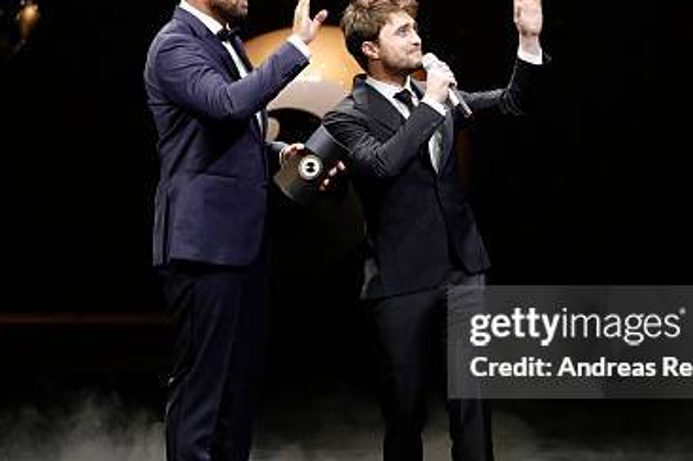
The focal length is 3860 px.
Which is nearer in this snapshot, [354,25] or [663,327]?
[354,25]

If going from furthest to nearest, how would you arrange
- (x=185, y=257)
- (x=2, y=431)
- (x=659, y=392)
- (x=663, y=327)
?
(x=663, y=327) > (x=659, y=392) > (x=2, y=431) > (x=185, y=257)

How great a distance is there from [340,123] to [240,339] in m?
0.62

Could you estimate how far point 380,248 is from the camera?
937cm

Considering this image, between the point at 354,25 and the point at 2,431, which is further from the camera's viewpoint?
the point at 2,431

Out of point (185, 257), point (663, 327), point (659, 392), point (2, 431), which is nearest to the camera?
point (185, 257)

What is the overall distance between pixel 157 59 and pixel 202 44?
126 millimetres

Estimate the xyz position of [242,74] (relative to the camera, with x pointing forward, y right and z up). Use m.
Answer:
(9.31, -0.25, 0.38)

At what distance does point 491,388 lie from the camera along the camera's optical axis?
60.6ft

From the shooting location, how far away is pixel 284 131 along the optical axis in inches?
709

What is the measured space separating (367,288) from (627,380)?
31.4ft

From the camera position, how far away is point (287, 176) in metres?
9.30

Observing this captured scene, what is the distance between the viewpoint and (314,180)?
30.4 ft

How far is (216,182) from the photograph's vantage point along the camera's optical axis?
897 cm

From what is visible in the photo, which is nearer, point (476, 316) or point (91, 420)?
point (476, 316)

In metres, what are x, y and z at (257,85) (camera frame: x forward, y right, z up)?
(8.65, -0.20, 0.32)

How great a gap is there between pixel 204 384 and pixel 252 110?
2.35 feet

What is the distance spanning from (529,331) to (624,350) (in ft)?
2.46

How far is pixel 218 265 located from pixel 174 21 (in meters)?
0.62

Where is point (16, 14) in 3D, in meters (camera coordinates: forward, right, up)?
(18.26, -1.56, 1.02)

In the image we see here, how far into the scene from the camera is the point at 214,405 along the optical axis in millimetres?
9025

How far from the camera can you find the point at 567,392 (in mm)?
18145

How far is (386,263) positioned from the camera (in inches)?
367
